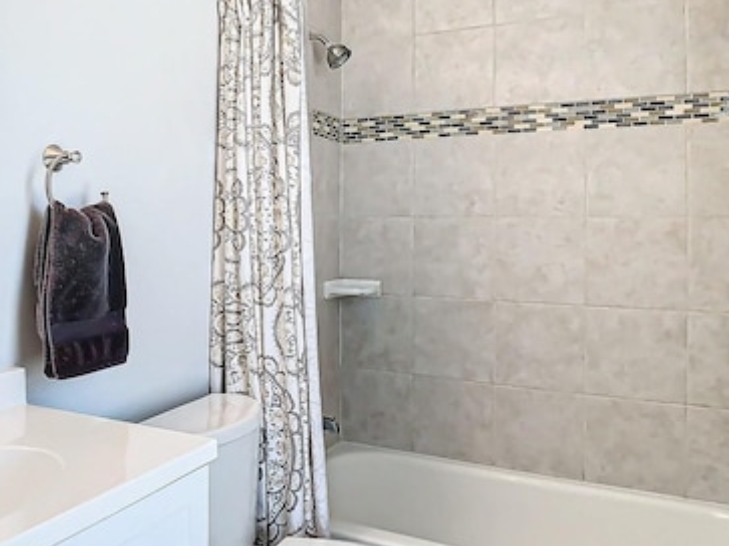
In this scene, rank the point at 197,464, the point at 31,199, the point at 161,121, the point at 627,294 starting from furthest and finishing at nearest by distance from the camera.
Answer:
the point at 627,294 → the point at 161,121 → the point at 31,199 → the point at 197,464

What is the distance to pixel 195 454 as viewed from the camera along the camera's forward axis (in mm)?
1077

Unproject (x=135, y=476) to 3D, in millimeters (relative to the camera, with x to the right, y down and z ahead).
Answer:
(-329, 292, 949)

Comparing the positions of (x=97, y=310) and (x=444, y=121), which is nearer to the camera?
(x=97, y=310)

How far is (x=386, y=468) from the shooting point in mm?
2651

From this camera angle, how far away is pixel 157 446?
3.53 ft

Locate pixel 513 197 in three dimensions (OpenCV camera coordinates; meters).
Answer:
(0.52, -0.27, 2.55)

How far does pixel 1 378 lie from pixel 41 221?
33 centimetres

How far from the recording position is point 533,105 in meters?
2.51

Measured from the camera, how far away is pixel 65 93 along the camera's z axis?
1.42m

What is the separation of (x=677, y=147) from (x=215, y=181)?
4.91 feet

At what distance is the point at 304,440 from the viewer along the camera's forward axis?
1933 millimetres

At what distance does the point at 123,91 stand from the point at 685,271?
6.06 feet

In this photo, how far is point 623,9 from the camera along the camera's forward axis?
240cm

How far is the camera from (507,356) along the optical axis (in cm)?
258

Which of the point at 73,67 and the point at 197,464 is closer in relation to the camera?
the point at 197,464

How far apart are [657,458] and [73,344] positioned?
197cm

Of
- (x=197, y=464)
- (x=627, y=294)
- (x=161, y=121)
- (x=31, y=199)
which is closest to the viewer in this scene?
(x=197, y=464)

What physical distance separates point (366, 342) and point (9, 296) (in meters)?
1.66

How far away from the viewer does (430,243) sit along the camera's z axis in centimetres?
266

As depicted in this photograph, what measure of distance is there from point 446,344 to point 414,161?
2.32 feet

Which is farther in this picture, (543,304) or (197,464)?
(543,304)

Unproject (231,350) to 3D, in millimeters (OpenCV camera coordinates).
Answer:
(-385, 222, 1932)
